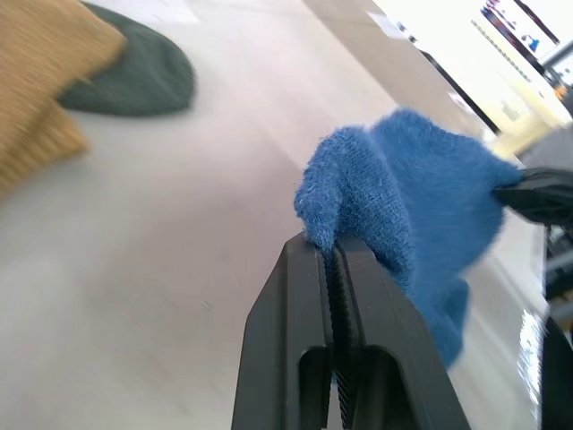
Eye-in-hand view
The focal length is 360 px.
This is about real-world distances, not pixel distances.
If I drew a straight line from the spot at (26, 333) to the spot at (116, 67), how long would it be? Round it. Reply in plain English. Answer: The distance is about 13 centimeters.
If I drew a straight line from the spot at (111, 215) to the spot at (450, 226), how long would it be? Round it. Reply in plain English. Answer: The distance is about 15 centimeters.
If I drew a straight line from the spot at (566, 193) to the spot at (282, 29), how long would it be? Round it. Reply in plain English. Answer: The distance is about 28 centimeters.
From the camera, how far is the spot at (111, 215)? Round it. Reply in plain English. Answer: 14 centimeters, roughly.
How far is the spot at (297, 107) from where the picture was taken? Round it. Reply in plain English. Answer: It's 27 centimeters away.
Depth check: is the spot at (26, 333) in front of the spot at (566, 193) from the camera's point of view? Yes or no? Answer: yes
Distance of the spot at (282, 29) from the lens? Round it. Reply in plain English. Answer: Around 34 centimeters.
The spot at (450, 226) is how far from the camera? Round it. Reply in plain English. Answer: The camera is 16 centimeters from the spot at (450, 226).
